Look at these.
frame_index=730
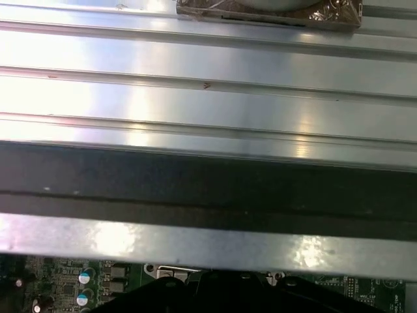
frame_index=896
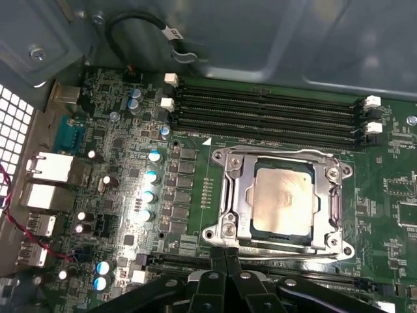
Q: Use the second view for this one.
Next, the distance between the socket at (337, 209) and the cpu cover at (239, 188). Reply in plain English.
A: 6.7 centimeters
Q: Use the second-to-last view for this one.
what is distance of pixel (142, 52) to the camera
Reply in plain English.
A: It's 22.2 centimeters away.
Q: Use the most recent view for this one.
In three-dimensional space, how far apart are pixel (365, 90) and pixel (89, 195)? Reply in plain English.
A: Straight line: 22.1 centimeters.
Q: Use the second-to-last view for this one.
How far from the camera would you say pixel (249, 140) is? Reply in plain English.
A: It's 22.4 centimeters away.
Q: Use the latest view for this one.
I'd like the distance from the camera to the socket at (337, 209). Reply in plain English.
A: Approximately 17.4 centimeters.
